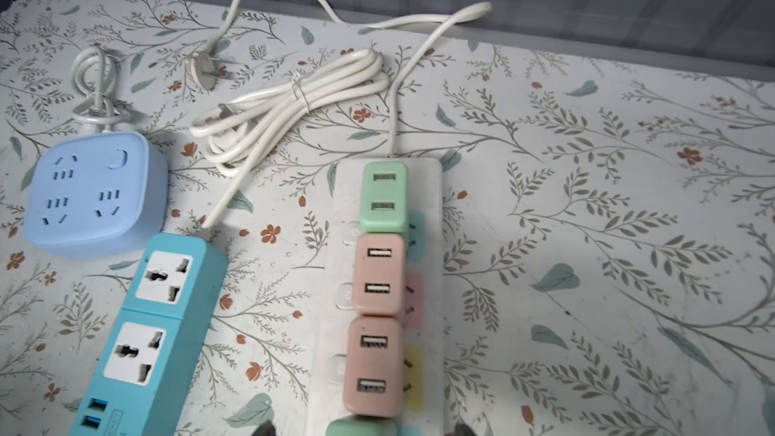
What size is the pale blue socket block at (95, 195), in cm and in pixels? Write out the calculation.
Real size ≈ 10.2 cm
Opposite edges: (95, 134), (95, 258)
Size in pixels = 258 - 134 = 124 px
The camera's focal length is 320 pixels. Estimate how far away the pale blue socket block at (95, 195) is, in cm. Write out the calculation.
Distance = focal length · real size / size in pixels = 320 · 10.2 / 124 = 26.3 cm
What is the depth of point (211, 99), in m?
0.326
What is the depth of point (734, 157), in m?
0.236
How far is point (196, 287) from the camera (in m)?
0.224
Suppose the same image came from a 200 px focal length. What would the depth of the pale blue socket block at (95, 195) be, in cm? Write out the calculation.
Distance = focal length · real size / size in pixels = 200 · 10.2 / 124 = 16.5 cm
